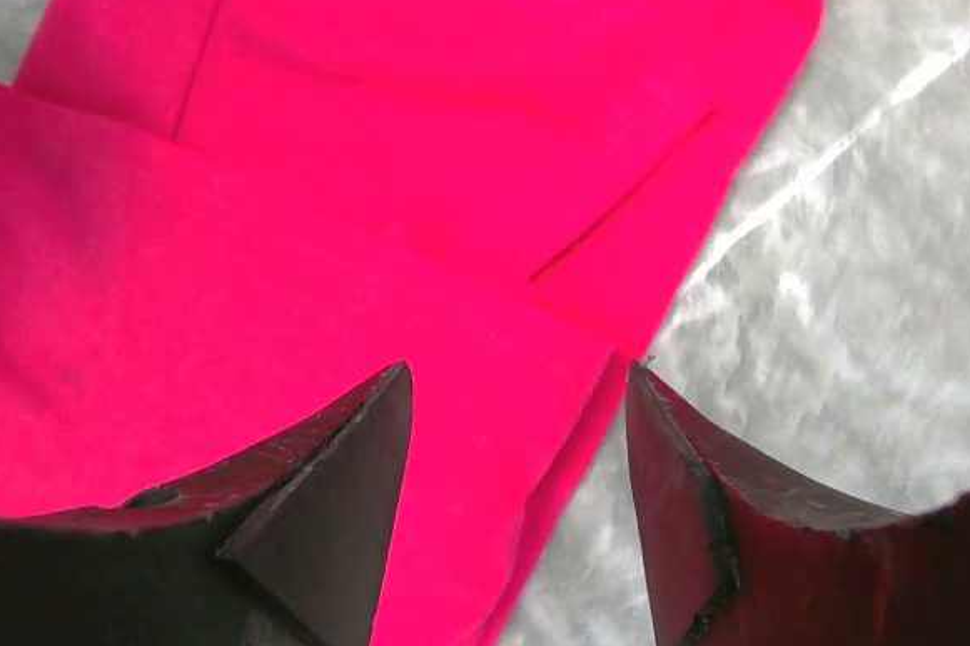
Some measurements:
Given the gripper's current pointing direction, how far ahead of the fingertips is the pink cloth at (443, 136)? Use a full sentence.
Depth-wise, along the approach, the pink cloth at (443, 136) lies in front of the fingers by 11.1 cm.
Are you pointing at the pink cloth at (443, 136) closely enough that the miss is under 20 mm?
no
